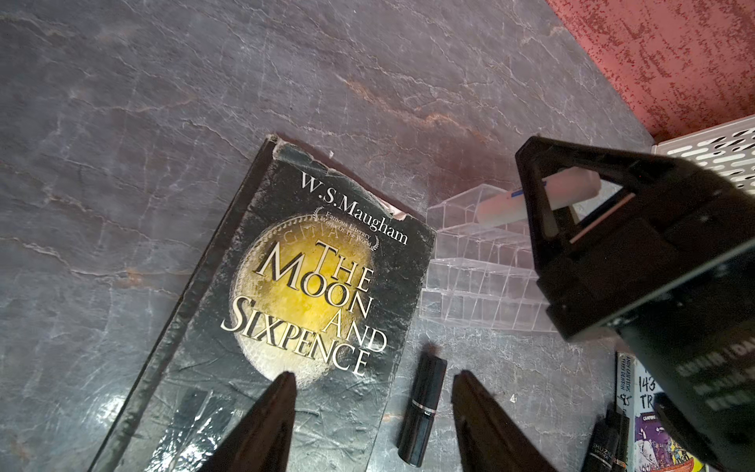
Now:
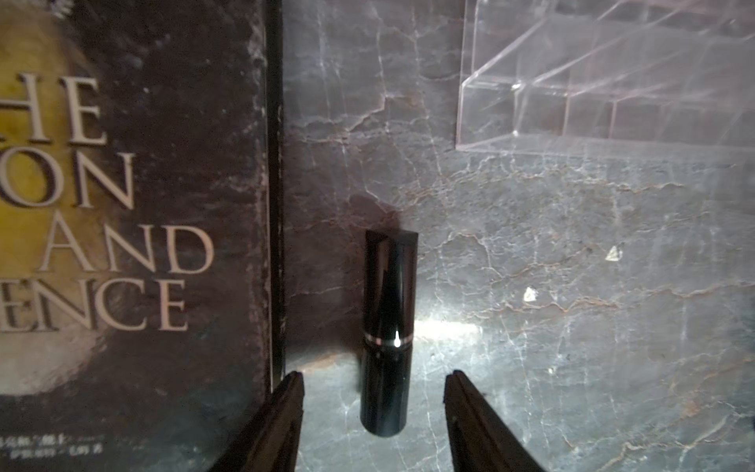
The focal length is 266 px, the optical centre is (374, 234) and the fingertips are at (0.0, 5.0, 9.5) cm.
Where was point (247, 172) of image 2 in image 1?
[407, 318]
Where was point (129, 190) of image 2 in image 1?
[367, 310]
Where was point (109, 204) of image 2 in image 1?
[358, 313]
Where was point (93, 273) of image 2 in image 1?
[339, 338]
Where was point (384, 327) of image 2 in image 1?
[427, 401]
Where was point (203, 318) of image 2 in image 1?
[371, 372]
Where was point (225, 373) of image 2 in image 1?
[368, 403]
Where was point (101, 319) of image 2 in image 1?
[331, 360]
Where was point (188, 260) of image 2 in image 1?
[375, 345]
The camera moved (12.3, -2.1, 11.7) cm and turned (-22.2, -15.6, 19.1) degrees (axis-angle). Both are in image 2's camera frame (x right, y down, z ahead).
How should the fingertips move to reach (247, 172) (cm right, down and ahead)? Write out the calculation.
In image 1: (407, 318)
Lens distortion: small
With the camera's turn undone = (407, 318) rotated by (22.2, 15.6, -19.1) degrees = (492, 187)
Shift in x = 492 − 247 = 245 px
Pixels from centre = 492 − 374 = 118 px
Depth = (focal length × move right − pixels from centre × move ahead) ÷ shift = (266 × 12.3 − 118 × 11.7) ÷ 245 = (3271.8 − 1380.6) ÷ 245 = 1891.2 ÷ 245 = 7.7 cm
Right of the camera = (x − centre x) × depth ÷ focal length = (247 − 374) × 7.7 ÷ 266 = -3.7 cm
Down from the camera = (y − centre y) × depth ÷ focal length = (172 − 234) × 7.7 ÷ 266 = -1.8 cm
From the fingertips = (right, down, depth) − fingertips = (-3.7, -1.8, 7.7) − (0.0, 5.0, 9.5) = (-3.7, -6.8, -1.8) cm
Between the fingers? no
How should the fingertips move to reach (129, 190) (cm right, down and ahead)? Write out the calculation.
In image 1: (367, 310)
Lens distortion: small
With the camera's turn undone = (367, 310) rotated by (22.2, 15.6, -19.1) degrees = (448, 193)
Shift in x = 448 − 129 = 319 px
Pixels from centre = 448 − 374 = 74 px
Depth = (focal length × move right − pixels from centre × move ahead) ÷ shift = (266 × 12.3 − 74 × 11.7) ÷ 319 = (3271.8 − 865.8) ÷ 319 = 2406 ÷ 319 = 7.5 cm
Right of the camera = (x − centre x) × depth ÷ focal length = (129 − 374) × 7.5 ÷ 266 = -6.9 cm
Down from the camera = (y − centre y) × depth ÷ focal length = (190 − 234) × 7.5 ÷ 266 = -1.2 cm
From the fingertips = (right, down, depth) − fingertips = (-6.9, -1.2, 7.5) − (0.0, 5.0, 9.5) = (-6.9, -6.2, -2.0) cm
Between the fingers? no
